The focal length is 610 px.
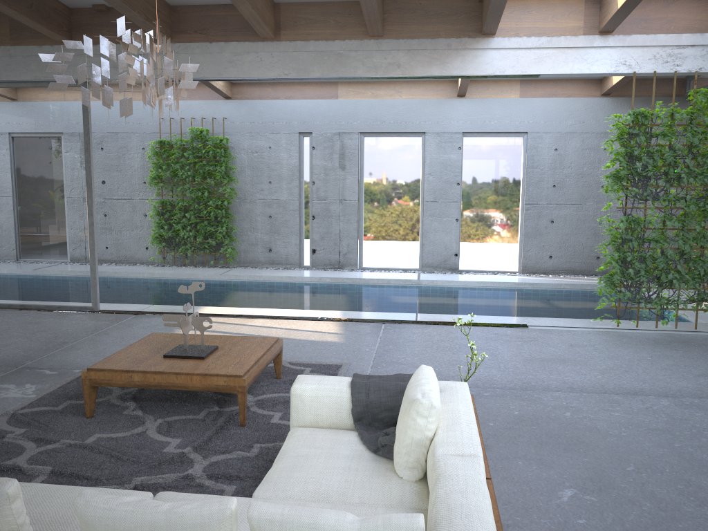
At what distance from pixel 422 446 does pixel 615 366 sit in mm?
3421

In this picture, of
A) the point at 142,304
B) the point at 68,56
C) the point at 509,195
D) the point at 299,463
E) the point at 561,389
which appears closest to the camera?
the point at 299,463

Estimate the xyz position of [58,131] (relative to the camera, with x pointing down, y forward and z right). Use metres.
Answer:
(-1.59, 7.28, -3.51)

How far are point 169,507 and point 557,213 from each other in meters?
9.97

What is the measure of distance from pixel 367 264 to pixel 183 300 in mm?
3816

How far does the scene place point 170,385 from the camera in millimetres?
3969

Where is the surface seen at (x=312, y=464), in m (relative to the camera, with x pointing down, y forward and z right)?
(0.90, 2.77, -0.19)

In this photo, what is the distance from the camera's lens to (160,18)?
21.4 ft

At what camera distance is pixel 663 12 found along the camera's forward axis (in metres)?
6.20

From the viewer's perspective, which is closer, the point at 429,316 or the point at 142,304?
the point at 429,316

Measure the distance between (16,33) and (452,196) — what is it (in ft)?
22.9

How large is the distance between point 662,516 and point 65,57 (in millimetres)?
3830

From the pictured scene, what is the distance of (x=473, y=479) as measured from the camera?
2.20 metres

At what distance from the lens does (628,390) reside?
4.76m

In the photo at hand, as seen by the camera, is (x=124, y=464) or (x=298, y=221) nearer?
(x=124, y=464)

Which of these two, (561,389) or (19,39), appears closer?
(561,389)

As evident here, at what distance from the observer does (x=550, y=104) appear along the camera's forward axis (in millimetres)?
10502

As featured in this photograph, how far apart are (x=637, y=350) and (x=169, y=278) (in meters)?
7.47

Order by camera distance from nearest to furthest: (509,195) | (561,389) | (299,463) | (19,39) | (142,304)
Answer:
(299,463), (561,389), (19,39), (142,304), (509,195)

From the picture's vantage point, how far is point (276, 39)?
21.9 feet

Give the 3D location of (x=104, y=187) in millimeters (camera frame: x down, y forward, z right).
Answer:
(-1488, 11629, -4727)

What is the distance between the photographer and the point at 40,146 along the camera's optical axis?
7328mm

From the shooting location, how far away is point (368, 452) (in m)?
2.91
